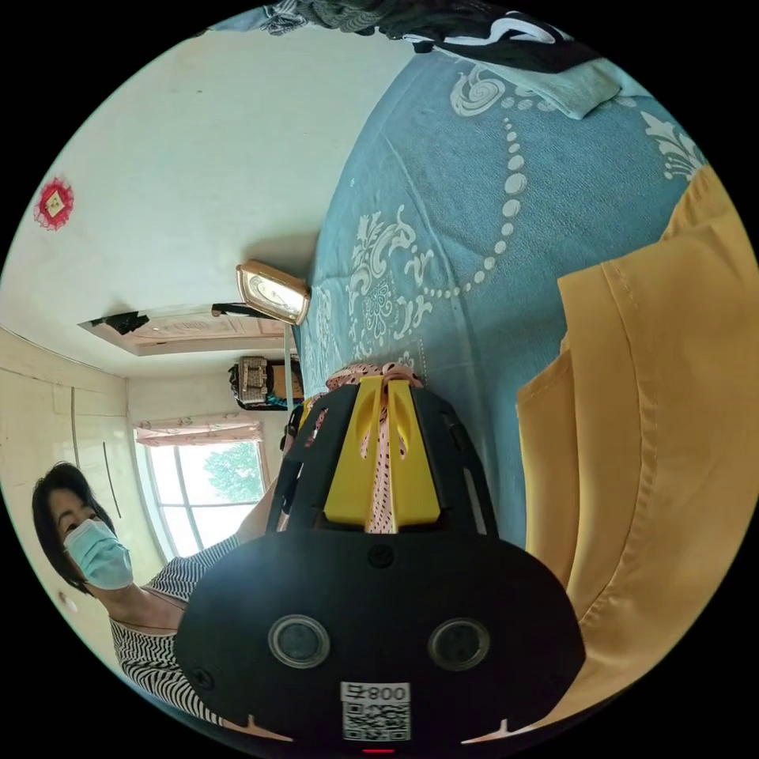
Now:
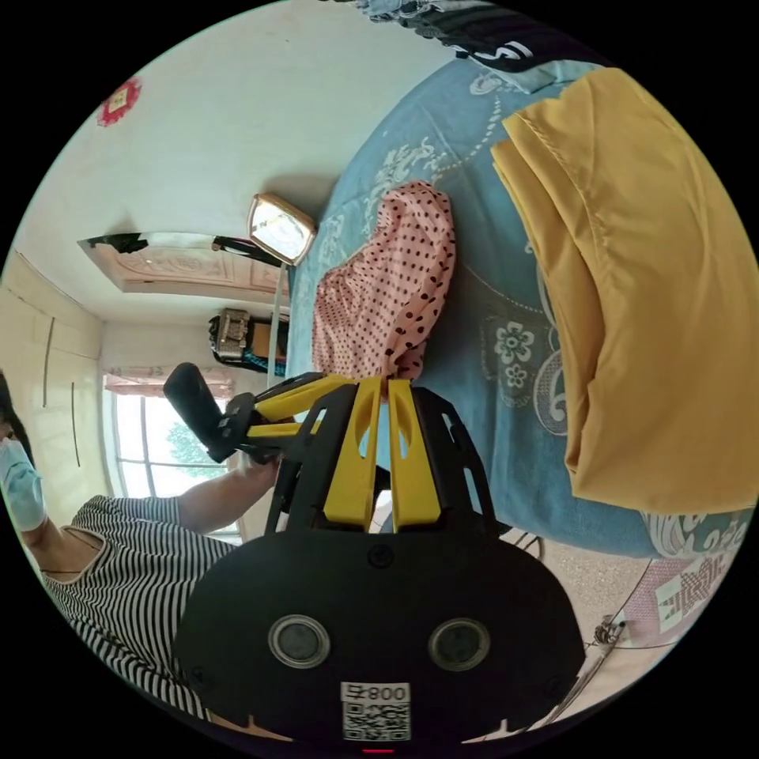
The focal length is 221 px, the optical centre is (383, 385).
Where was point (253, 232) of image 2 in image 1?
[247, 297]
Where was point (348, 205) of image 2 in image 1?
[332, 283]
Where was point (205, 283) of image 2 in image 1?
[217, 338]
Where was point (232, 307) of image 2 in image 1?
[248, 355]
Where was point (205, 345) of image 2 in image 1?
[228, 392]
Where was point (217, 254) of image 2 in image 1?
[219, 317]
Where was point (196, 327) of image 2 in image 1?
[218, 374]
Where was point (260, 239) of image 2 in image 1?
[256, 303]
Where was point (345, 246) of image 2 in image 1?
[336, 338]
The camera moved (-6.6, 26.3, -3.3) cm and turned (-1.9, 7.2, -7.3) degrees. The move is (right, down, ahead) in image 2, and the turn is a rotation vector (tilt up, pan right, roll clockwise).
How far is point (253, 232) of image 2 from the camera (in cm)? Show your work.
Same point in image 1: (247, 297)
Lens distortion: too large to triangulate
Estimated depth ≈ 99.0 cm
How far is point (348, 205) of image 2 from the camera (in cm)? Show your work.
Same point in image 1: (332, 283)
Lens distortion: too large to triangulate
Estimated depth ≈ 59.8 cm
